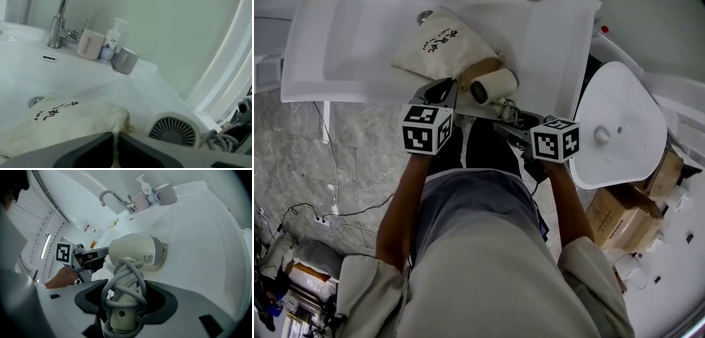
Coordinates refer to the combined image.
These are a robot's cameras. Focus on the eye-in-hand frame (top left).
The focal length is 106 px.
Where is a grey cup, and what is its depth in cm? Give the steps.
Location: (125, 61)
Endpoints: (118, 72), (130, 49)
Apparent size = √((130 − 118)² + (72 − 49)²) = 26 px
Actual size ≈ 10.0 cm
Depth = focal length × actual size ÷ apparent size = 106 × 10.0 ÷ 26 = 40.8 cm
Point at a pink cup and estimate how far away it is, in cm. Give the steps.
Location: (90, 44)
Endpoints: (84, 59), (95, 31)
Apparent size = √((95 − 84)² + (59 − 31)²) = 30 px
Actual size ≈ 10.2 cm
Depth = focal length × actual size ÷ apparent size = 106 × 10.2 ÷ 30 = 36.0 cm
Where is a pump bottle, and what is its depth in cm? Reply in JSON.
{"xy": [111, 38], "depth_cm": 38.1}
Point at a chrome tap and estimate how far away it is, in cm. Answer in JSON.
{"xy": [56, 32], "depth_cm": 32.2}
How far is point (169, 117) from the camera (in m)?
0.116
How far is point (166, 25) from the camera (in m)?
0.588
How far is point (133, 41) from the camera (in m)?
0.612
